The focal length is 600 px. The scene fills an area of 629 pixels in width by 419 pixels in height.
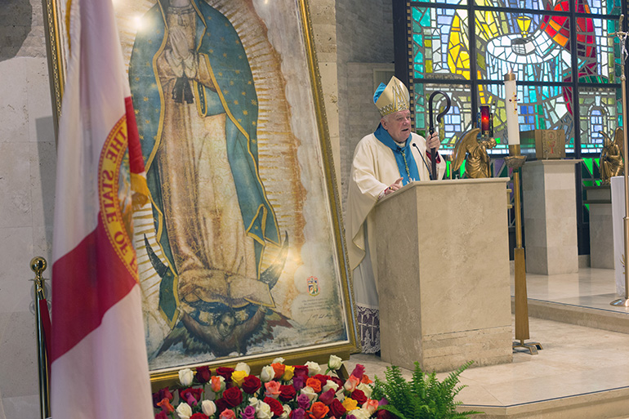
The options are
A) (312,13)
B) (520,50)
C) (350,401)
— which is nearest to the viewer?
(350,401)

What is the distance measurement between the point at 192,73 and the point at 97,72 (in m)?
1.47

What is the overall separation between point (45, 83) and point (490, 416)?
2.60 m

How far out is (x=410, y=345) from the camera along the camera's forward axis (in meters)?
3.39

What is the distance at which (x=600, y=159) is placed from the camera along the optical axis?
873 centimetres

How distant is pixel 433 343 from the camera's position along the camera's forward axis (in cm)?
327

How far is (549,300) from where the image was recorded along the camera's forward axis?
5.66 metres

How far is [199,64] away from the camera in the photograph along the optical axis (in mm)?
2861

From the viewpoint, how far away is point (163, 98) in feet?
9.00

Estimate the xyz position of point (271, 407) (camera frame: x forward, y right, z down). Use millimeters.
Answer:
(2223, -158, 730)

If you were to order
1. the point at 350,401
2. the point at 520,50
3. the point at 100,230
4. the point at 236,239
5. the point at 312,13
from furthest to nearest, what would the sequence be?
1. the point at 520,50
2. the point at 312,13
3. the point at 236,239
4. the point at 350,401
5. the point at 100,230

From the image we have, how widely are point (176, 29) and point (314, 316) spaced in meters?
1.50

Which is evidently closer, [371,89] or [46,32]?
[46,32]

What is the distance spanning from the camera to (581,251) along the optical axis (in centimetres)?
909

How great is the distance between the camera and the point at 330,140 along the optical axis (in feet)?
10.6

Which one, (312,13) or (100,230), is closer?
(100,230)

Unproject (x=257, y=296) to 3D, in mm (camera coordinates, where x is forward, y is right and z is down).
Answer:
(2764, -261, 401)

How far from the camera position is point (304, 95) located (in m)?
3.08

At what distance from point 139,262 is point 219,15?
1.27m

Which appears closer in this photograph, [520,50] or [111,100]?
[111,100]

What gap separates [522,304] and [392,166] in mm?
1258

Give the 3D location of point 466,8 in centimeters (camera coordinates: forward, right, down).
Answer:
(892, 224, -298)

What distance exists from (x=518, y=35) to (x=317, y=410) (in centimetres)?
834
